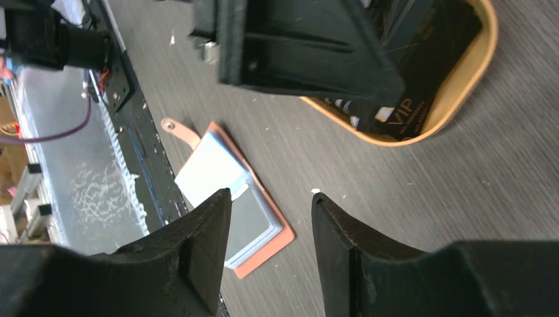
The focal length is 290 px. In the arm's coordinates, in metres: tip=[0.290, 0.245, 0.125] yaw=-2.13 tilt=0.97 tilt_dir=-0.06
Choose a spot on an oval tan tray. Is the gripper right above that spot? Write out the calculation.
Oval tan tray: pixel (467, 69)
Going straight down, the gripper lands at: (350, 175)
Error right in the picture ≈ 0.083 m
Error up in the picture ≈ 0.073 m
Picture right, in the arm's axes = (cos(yaw), sin(yaw)) = (cos(-2.13), sin(-2.13)) = (-0.531, -0.848)
Picture up, in the arm's axes = (-sin(yaw), cos(yaw)) = (0.848, -0.531)
Move = error right × picture right + error up × picture up = 0.083 × (-0.531, -0.848) + 0.073 × (0.848, -0.531) = (0.018, -0.109) m
New position = tip + move = (0.290, 0.245) + (0.018, -0.109) = (0.308, 0.136) m
Length of the move = √(0.018² + (-0.109)²) = 0.110 m
Lined up (within 0.02 m)? 0.110 ≥ 0.02, so no
